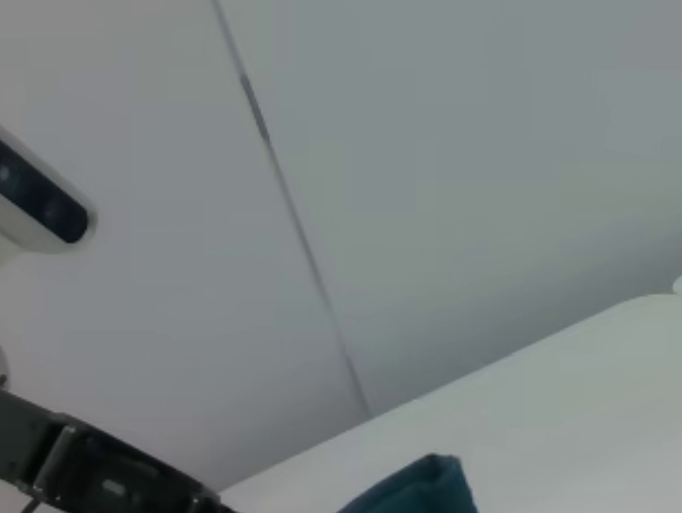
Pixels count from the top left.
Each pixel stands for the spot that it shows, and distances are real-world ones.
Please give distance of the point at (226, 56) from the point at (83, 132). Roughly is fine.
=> about 10cm
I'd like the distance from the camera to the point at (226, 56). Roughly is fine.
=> about 85cm
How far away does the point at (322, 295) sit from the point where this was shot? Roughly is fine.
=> about 89cm
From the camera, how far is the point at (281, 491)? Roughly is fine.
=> about 79cm
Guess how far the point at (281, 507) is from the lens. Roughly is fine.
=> about 77cm
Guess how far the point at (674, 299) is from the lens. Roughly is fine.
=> about 85cm
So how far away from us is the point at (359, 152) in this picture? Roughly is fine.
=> about 88cm
